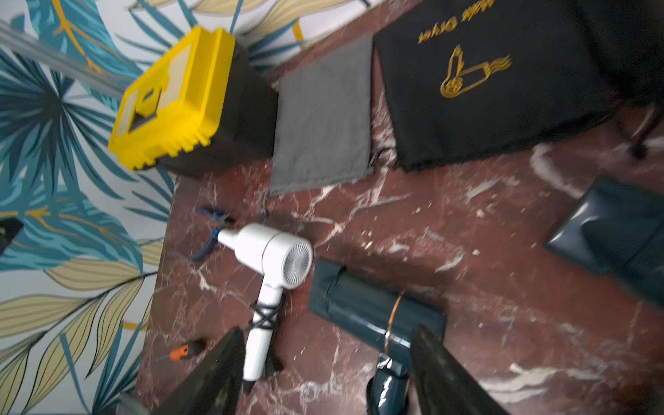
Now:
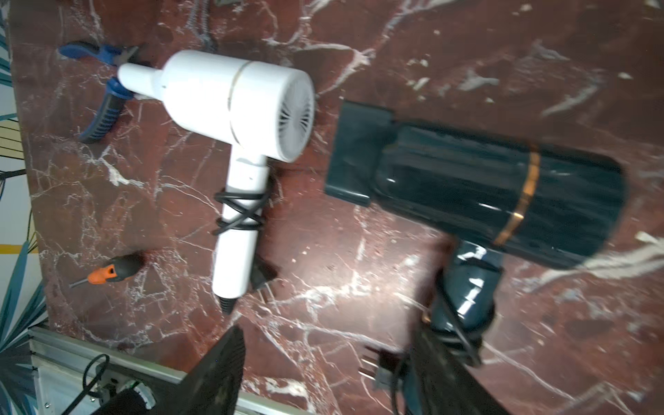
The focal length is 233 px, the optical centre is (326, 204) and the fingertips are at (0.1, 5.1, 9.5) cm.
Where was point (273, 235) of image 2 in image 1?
[284, 336]
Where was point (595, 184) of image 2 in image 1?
[425, 320]
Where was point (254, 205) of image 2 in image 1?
[270, 314]
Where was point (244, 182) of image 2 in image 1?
[267, 298]
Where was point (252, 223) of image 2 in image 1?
[268, 326]
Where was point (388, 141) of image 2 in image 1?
[334, 284]
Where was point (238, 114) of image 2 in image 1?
[266, 261]
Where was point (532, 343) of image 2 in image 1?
out of view
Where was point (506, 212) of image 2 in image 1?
[383, 334]
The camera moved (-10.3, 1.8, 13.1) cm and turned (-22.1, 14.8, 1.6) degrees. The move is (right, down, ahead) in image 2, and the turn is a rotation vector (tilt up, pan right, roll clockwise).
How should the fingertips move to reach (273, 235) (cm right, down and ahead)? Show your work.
In image 1: (284, 336)
Lens distortion: small
Corrected for the turn = (284, 336) rotated by (22.1, -14.8, -1.6) degrees = (229, 241)
Disparity in x = 229 − 273 = -44 px
Pixels from centre = 229 − 326 = -97 px
Depth = (focal length × move right − pixels from centre × move ahead) / disparity = (233 × (-10.3) − (-97) × 13.1) / (-44) = (-2399.9 − (-1270.7)) / (-44) = -1129.2 / (-44) = 25.7 cm
Right of the camera ≈ -5.8 cm
Down from the camera ≈ 3.2 cm
From the fingertips = (right, down, depth) − fingertips = (-5.8, 3.2, 25.7) − (0.1, 5.1, 9.5) = (-5.9, -1.9, 16.2) cm
If I closed now, would that point be between the fingertips? no
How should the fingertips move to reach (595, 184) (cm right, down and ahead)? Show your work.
In image 1: (425, 320)
Lens distortion: small
Corrected for the turn = (425, 320) rotated by (22.1, -14.8, -1.6) degrees = (355, 216)
Disparity in x = 355 − 595 = -240 px
Pixels from centre = 355 − 326 = 29 px
Depth = (focal length × move right − pixels from centre × move ahead) / disparity = (233 × (-10.3) − 29 × 13.1) / (-240) = (-2399.9 − 379.9) / (-240) = -2779.8 / (-240) = 11.6 cm
Right of the camera = (x − centre x) × depth / focal length = (595 − 326) × 11.6 / 233 = 13.4 cm
Down from the camera = (y − centre y) × depth / focal length = (184 − 204) × 11.6 / 233 = -1.0 cm
From the fingertips = (right, down, depth) − fingertips = (13.4, -1.0, 11.6) − (0.1, 5.1, 9.5) = (13.3, -6.1, 2.1) cm
If I closed now, would that point be between the fingertips? no
